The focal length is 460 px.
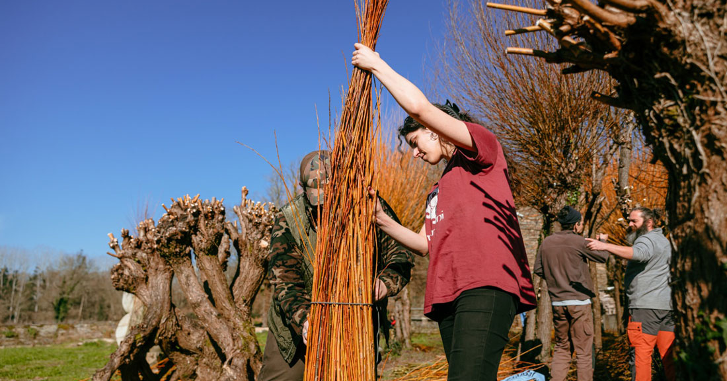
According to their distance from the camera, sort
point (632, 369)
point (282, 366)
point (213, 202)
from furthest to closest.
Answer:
1. point (213, 202)
2. point (632, 369)
3. point (282, 366)

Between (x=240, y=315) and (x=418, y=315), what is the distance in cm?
1175

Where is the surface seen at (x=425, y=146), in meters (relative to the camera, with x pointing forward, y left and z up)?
(1.75, -0.24, 0.17)

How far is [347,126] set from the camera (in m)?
1.88

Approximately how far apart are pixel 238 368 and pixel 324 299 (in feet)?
11.6

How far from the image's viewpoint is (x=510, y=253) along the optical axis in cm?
148

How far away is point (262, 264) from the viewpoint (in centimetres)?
579

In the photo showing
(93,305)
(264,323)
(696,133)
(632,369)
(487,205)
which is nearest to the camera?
(696,133)

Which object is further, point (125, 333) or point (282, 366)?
point (125, 333)

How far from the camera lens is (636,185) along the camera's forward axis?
8.68 metres

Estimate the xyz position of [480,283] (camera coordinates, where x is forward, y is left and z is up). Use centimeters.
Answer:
(138, -35, -28)

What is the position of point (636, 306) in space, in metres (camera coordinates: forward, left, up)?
(3.47, -2.07, -0.88)

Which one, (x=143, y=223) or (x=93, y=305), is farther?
(x=93, y=305)

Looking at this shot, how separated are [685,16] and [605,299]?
46.3 ft

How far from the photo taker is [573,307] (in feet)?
13.0

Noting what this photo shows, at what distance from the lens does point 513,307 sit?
145cm

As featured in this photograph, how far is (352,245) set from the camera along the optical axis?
181 centimetres

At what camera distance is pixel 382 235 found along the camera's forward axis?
2156 millimetres

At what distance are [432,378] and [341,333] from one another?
271cm

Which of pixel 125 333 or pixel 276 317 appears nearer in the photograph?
pixel 276 317

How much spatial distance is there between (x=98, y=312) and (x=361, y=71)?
33672 millimetres

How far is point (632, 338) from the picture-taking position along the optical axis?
3.48m

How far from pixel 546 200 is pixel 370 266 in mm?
4564
